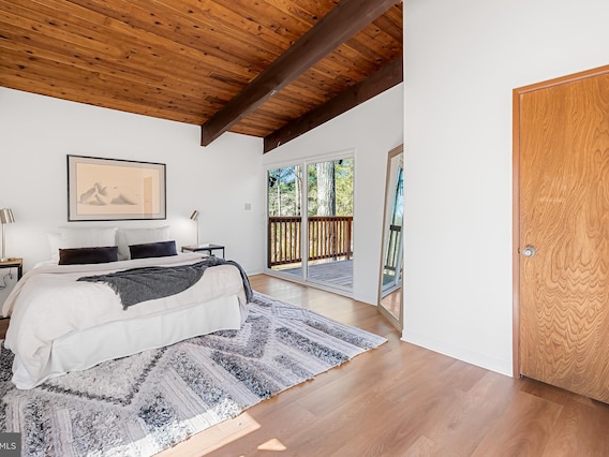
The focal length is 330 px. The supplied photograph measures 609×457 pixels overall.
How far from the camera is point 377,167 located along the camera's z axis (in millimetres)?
4136

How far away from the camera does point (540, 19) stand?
2.28 meters

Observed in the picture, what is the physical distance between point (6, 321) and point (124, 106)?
2849 mm

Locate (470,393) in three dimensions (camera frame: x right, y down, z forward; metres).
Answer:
(1.07, 1.06, 2.22)

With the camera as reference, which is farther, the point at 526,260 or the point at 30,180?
the point at 30,180

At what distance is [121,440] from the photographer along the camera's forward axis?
165 cm

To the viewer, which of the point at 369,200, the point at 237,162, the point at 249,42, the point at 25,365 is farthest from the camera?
the point at 237,162

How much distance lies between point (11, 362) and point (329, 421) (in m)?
2.47

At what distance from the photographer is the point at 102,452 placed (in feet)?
5.12

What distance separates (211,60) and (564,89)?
3.19 meters

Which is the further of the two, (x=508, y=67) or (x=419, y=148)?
(x=419, y=148)

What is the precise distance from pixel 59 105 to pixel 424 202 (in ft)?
14.0

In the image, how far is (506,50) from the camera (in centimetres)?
243

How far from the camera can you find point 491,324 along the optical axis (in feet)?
8.39

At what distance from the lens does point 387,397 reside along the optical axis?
7.01 feet

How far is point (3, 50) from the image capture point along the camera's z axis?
9.90ft

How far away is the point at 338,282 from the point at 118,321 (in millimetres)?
3042

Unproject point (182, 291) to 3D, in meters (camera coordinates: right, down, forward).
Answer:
(-1.06, 0.54, 2.84)

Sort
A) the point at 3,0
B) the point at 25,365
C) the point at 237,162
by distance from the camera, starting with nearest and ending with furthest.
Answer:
the point at 25,365
the point at 3,0
the point at 237,162

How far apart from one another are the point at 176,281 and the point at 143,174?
95.2 inches

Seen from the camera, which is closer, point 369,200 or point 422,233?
point 422,233

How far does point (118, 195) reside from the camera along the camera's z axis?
4368 millimetres

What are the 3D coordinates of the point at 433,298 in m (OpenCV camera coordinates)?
(1.09, 0.60, 2.90)
